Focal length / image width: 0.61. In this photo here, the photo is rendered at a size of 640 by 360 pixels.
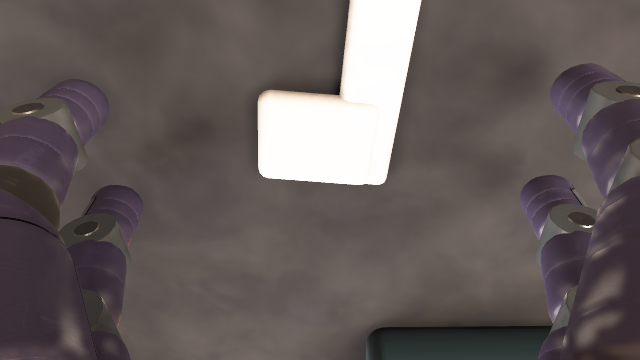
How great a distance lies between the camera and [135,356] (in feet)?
0.848

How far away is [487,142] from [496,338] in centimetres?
12.2

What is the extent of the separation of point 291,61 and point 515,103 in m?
0.093

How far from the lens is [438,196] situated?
0.188 meters

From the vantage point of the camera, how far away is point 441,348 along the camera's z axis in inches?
8.73

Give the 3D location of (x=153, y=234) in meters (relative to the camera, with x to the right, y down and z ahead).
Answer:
(-0.085, 0.028, 0.204)

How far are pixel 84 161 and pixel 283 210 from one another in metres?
0.092

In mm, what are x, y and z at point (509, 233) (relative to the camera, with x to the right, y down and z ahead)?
(95, 27, 199)

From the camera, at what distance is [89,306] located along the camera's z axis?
0.353 feet

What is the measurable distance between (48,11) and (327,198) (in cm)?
13.4

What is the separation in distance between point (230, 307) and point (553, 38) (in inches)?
8.14

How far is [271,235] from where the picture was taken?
20.3 cm

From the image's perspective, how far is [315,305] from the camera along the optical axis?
23.0 cm

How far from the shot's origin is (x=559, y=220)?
132 mm

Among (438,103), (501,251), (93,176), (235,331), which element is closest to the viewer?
(438,103)

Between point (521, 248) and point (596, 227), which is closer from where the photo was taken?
point (596, 227)

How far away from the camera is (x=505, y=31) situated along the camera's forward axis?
14.9 centimetres

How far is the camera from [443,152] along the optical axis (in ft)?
0.577

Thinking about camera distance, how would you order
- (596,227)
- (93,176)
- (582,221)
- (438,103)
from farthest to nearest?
(93,176), (438,103), (582,221), (596,227)

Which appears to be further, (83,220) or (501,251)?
(501,251)

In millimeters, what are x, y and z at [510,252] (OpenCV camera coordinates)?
(99, 38, 206)

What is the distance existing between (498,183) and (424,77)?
0.064m

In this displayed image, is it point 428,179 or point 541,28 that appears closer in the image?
point 541,28
